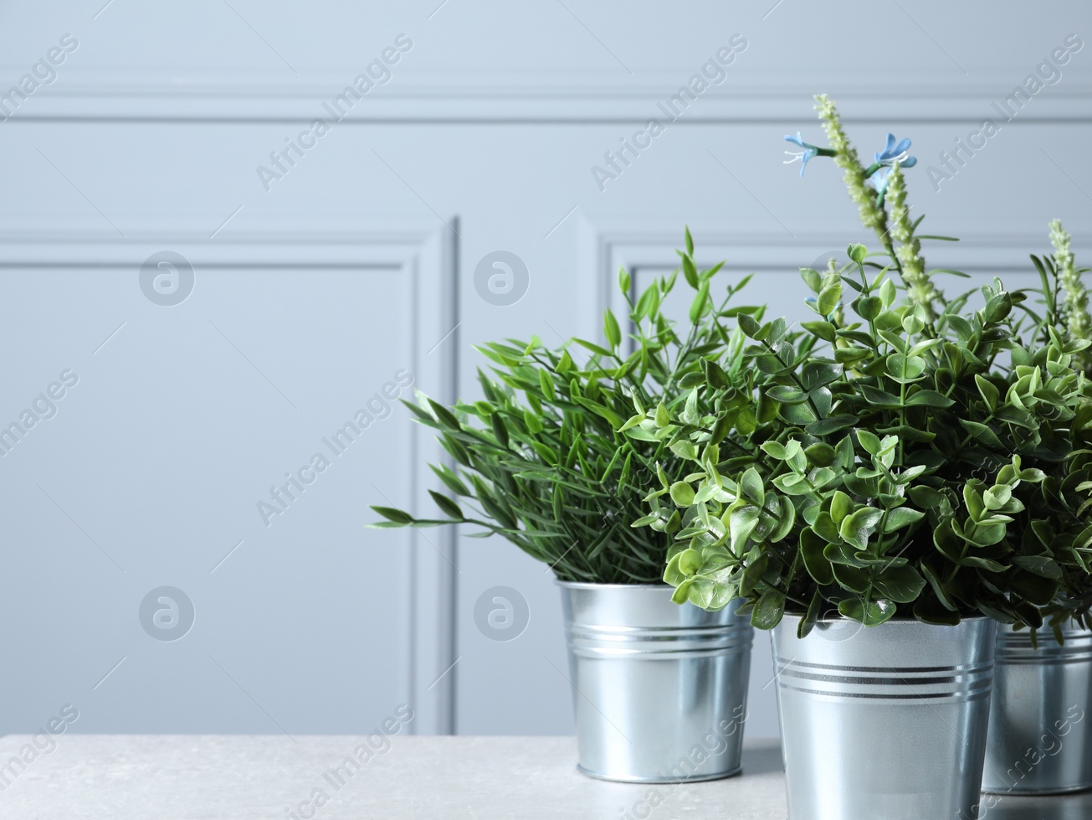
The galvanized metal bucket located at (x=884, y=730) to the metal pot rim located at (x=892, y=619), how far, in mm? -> 57 millimetres.
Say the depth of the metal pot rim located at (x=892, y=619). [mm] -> 800 millimetres.
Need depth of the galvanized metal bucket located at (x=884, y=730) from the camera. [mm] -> 795 millimetres.
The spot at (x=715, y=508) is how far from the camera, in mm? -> 798 millimetres.
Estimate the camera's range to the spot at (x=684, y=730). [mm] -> 946 millimetres.
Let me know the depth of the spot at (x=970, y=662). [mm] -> 809 millimetres.
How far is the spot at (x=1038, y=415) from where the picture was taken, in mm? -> 824 millimetres.
